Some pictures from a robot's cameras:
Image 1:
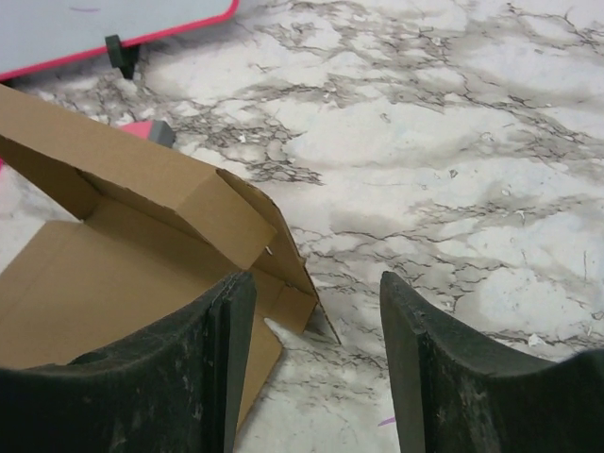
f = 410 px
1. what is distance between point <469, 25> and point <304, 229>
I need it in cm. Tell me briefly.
About 25.8 cm, straight-line.
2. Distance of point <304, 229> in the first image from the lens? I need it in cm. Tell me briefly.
Estimated at 31.7 cm.
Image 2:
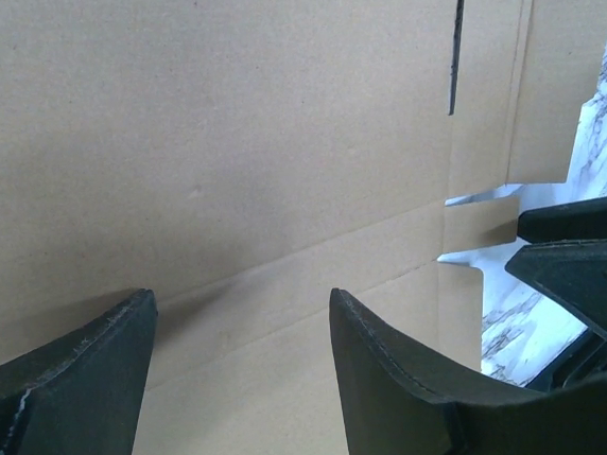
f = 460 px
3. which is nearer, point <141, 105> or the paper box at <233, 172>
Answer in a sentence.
Pretty sure it's point <141, 105>.
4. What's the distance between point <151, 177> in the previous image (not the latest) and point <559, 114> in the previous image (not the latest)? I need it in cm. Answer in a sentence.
That's roughly 31.0 cm.
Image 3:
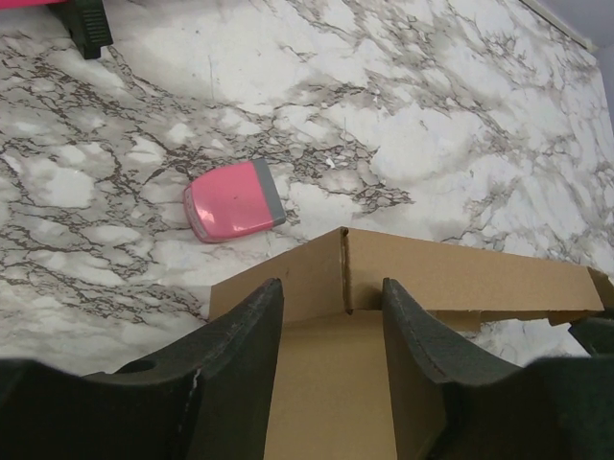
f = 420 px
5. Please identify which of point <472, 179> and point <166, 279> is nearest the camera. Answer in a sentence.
Point <166, 279> is the nearer one.
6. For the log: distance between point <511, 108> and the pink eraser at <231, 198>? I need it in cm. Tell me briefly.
Around 41.1 cm.
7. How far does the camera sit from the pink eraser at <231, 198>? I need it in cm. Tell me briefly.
About 24.7 cm.
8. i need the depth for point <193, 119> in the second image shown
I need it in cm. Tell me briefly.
14.1 cm from the camera.
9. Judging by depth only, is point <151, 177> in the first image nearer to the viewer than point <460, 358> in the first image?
no
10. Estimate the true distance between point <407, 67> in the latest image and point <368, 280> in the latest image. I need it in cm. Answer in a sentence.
They're about 31.1 cm apart.
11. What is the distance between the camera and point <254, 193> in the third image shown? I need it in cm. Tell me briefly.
25.5 cm, roughly.
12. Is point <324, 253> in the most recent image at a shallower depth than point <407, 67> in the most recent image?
yes
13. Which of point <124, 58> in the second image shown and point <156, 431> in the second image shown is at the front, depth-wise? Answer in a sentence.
Point <124, 58> in the second image shown is closer.
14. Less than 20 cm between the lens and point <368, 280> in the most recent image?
yes
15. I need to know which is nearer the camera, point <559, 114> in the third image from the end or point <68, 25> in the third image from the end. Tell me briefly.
Closer: point <559, 114> in the third image from the end
